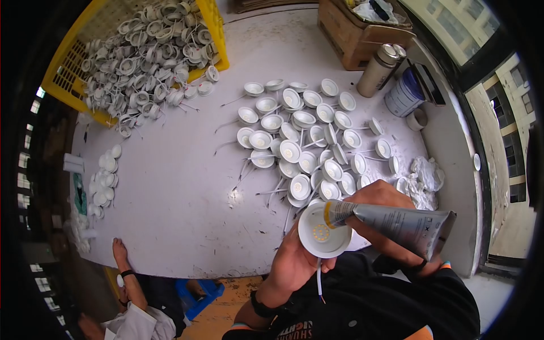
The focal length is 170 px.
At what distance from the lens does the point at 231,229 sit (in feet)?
1.750

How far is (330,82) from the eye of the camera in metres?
0.575

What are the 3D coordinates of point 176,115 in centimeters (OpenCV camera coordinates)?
(-41.6, -21.8, 62.4)

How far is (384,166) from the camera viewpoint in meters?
0.544

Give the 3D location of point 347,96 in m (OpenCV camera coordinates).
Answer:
(0.261, -0.257, 0.556)

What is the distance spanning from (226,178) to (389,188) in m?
0.498

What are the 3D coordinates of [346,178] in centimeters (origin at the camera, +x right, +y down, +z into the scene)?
(21.3, 3.5, 49.7)

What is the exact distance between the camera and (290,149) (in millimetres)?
519

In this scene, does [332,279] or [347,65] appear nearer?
[332,279]

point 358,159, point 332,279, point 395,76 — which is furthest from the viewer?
point 395,76

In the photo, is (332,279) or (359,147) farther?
(359,147)

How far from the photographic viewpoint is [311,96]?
22.21 inches

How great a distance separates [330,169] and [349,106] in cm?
25.6

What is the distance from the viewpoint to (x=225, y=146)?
584mm

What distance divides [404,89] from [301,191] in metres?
0.512

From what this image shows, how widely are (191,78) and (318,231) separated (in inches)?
29.74

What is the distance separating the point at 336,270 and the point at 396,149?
493mm

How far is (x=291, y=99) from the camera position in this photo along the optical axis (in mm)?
560

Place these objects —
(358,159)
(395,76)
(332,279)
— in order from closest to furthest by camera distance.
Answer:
(332,279) < (358,159) < (395,76)

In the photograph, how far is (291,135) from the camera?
0.555m

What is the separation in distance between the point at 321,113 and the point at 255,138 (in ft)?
0.794

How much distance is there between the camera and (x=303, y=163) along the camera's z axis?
1.766 feet
